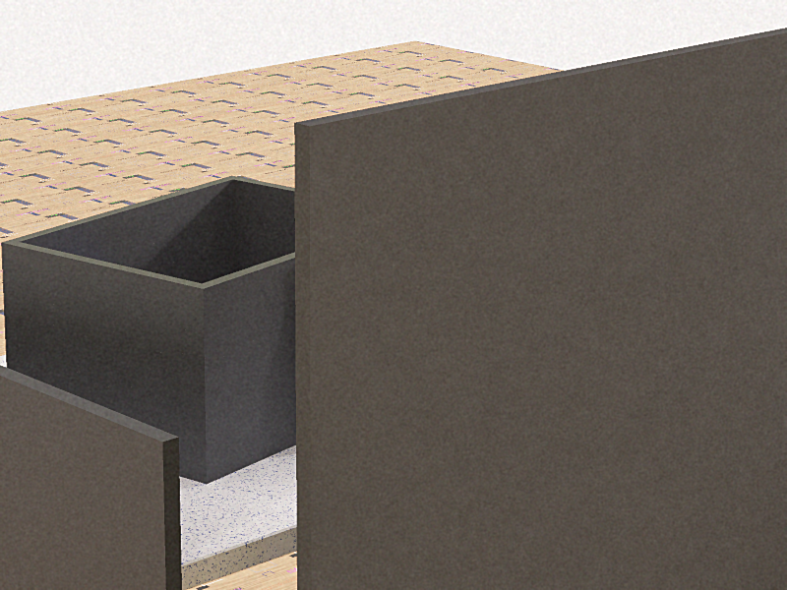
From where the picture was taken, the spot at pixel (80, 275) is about two hundred sixty-two centimetres away.
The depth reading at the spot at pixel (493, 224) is two hundred twenty-six centimetres.
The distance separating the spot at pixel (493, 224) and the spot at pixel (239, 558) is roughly forty-four centimetres.
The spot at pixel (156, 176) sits seven hundred eleven centimetres from the camera.
